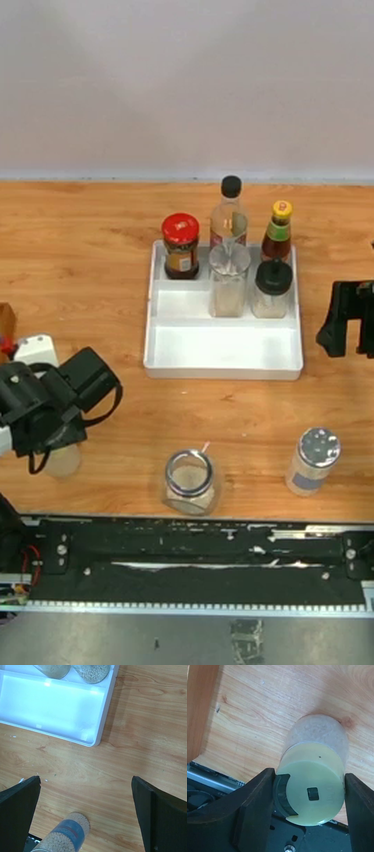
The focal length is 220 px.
I want to know how far the pale green cap near 314,791 is from the camera.
(A) 13.0 cm
(B) 6.5 cm
(A)
I want to know how far the spot at 236,703 is from the camera.
(A) 23.7 cm
(B) 38.2 cm
(C) 14.7 cm
(A)
I want to know how far the spot at 336,845 is from the camera.
(A) 27.4 cm
(B) 15.4 cm
(C) 8.7 cm
(A)
I want to know how far the spot at 260,701 is from the camera.
(A) 36.8 cm
(B) 22.9 cm
(B)
I want to know how far the spot at 368,789 is from the camera.
(A) 6.8 cm
(B) 10.8 cm
(C) 17.1 cm
(B)
